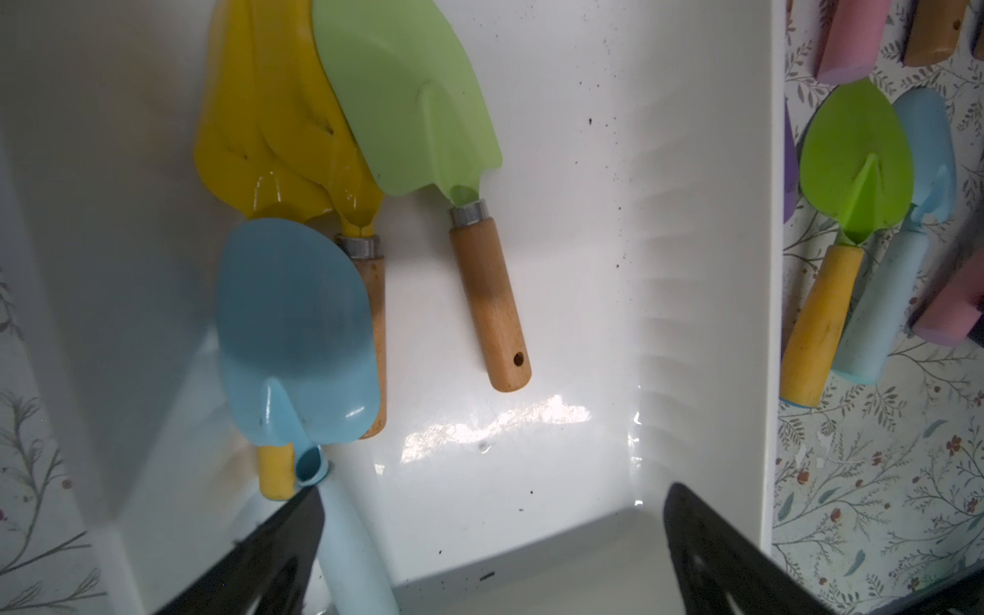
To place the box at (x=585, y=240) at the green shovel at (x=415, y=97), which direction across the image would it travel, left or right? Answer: left
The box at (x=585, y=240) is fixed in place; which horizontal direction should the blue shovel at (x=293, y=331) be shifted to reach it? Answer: right
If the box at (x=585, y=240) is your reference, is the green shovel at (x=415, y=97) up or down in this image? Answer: up
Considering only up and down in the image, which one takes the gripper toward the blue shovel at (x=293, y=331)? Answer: up
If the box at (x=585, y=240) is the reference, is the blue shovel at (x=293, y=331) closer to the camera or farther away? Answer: closer
